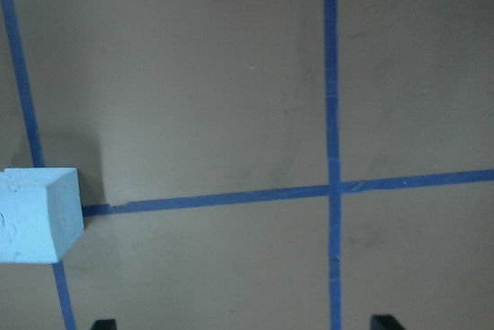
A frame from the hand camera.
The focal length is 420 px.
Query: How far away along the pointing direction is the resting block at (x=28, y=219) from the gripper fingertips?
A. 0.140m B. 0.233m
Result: A
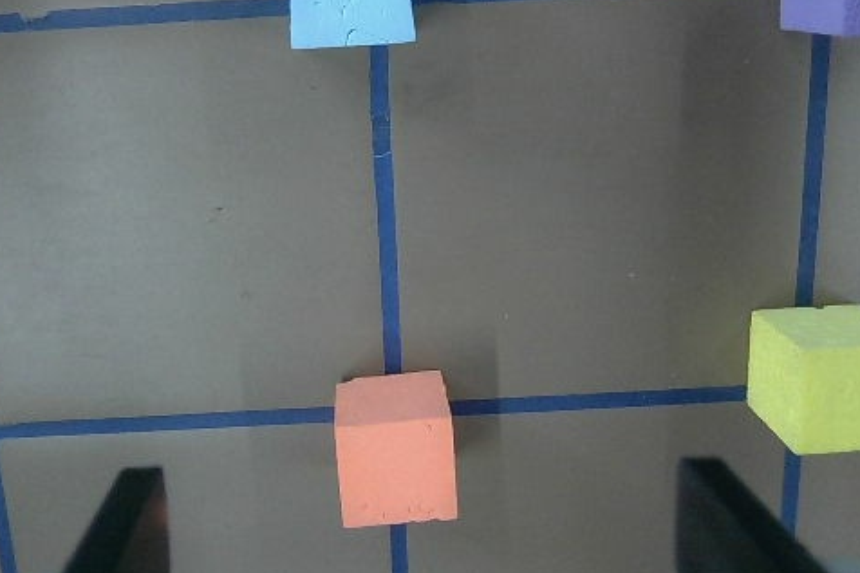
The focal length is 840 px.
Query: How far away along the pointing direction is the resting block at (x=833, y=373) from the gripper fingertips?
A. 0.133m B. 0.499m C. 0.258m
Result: C
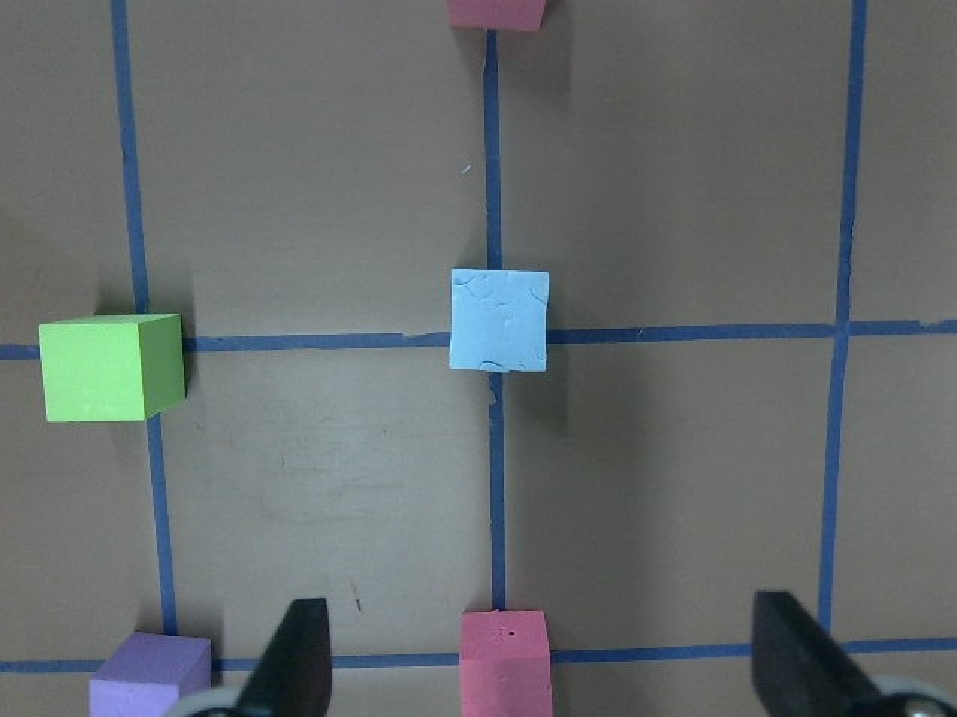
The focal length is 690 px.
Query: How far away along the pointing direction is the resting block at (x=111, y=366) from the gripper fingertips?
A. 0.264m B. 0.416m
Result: A
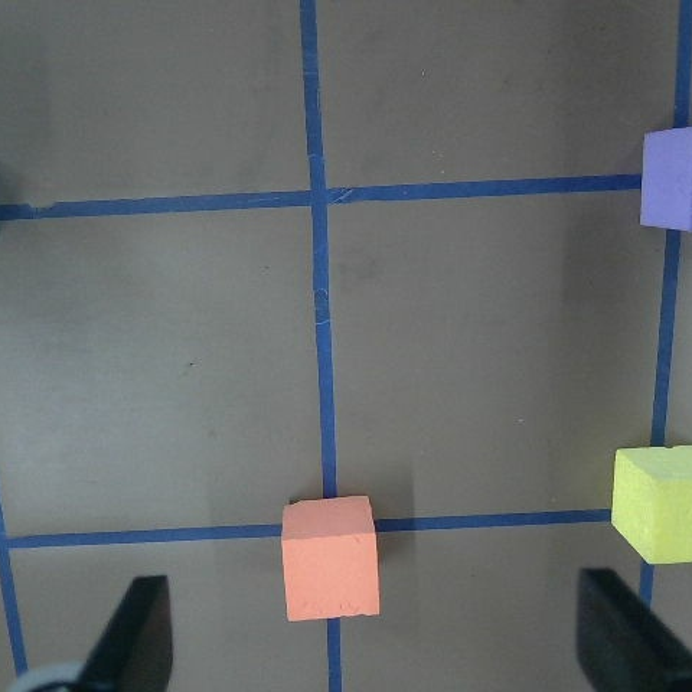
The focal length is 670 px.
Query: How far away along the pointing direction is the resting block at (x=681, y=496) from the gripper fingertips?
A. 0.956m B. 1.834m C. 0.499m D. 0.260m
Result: D
